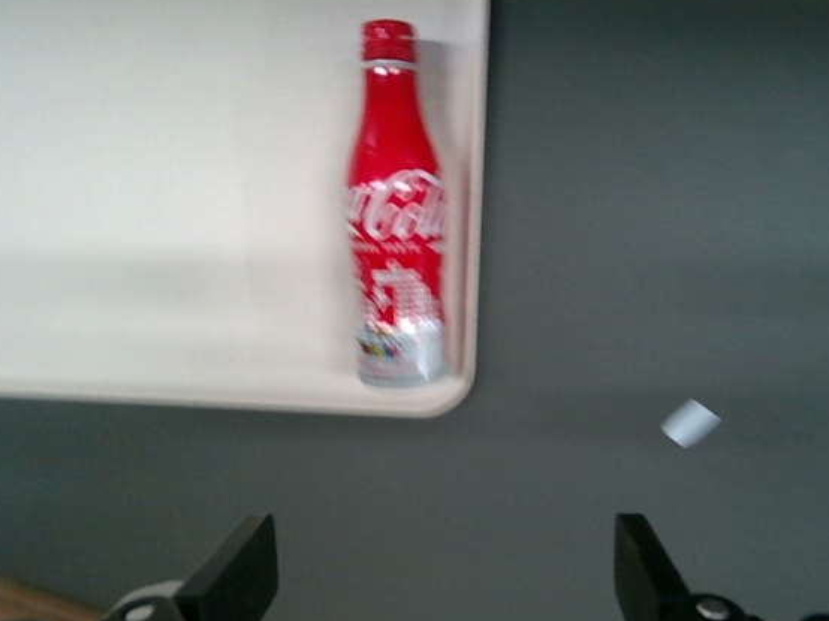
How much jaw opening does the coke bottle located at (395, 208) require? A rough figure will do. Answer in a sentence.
The span of the coke bottle located at (395, 208) from edge to edge is 5 centimeters.
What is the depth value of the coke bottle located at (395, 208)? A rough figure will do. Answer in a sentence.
In this image, the depth of the coke bottle located at (395, 208) is roughly 30 centimeters.
